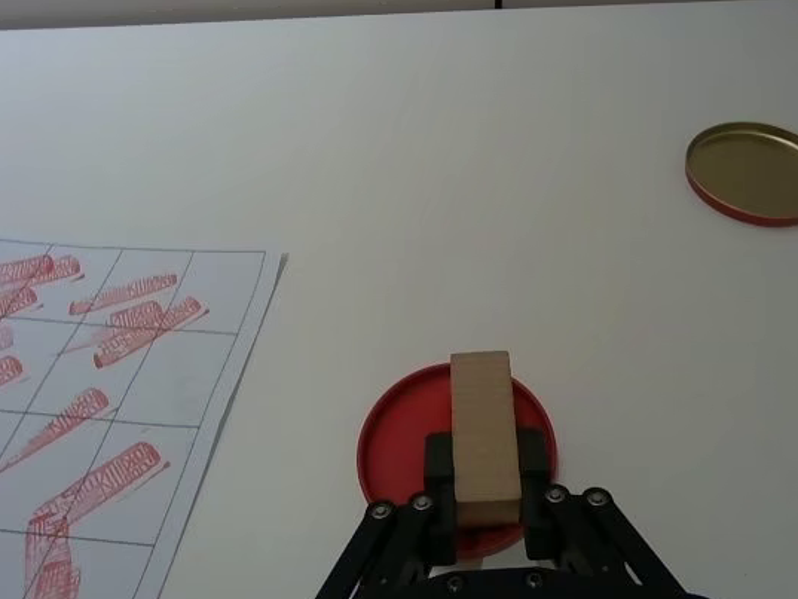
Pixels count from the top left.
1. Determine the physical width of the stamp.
approx. 1.8 centimeters
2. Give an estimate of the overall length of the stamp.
approx. 4.9 centimeters
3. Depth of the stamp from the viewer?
approx. 16.8 centimeters
